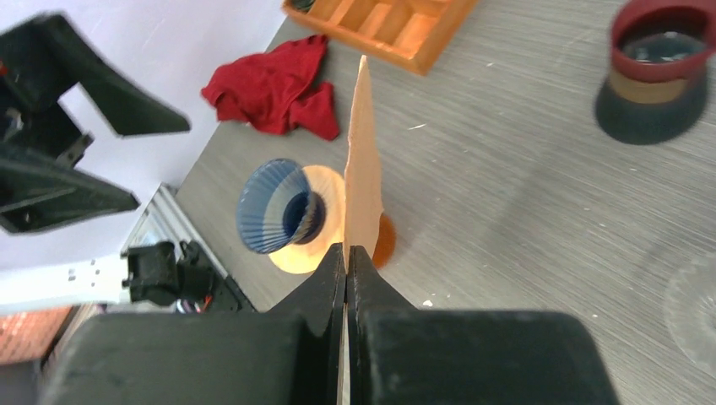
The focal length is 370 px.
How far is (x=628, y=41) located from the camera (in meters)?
0.304

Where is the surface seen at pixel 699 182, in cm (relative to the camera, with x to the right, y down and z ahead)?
(32.3, -2.3, 33.7)

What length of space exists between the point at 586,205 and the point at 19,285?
0.692 meters

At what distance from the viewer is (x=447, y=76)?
51.2 centimetres

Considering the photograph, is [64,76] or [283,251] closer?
[64,76]

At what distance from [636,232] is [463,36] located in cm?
33.5

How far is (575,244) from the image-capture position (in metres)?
0.377

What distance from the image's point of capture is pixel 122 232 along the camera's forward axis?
0.838 meters

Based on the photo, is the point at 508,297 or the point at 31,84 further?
the point at 508,297

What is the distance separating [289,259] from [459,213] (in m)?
0.214

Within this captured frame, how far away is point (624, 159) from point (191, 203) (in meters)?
0.731

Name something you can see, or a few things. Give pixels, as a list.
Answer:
- filter (361,168)

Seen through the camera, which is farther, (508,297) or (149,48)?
(149,48)

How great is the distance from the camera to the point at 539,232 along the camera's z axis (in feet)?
1.306

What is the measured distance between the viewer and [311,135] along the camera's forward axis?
2.041ft

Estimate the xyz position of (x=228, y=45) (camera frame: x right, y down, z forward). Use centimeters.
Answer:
(-26.5, -34.3, 76.8)

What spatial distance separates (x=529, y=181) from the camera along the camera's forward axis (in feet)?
1.369

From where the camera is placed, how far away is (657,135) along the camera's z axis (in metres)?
0.349
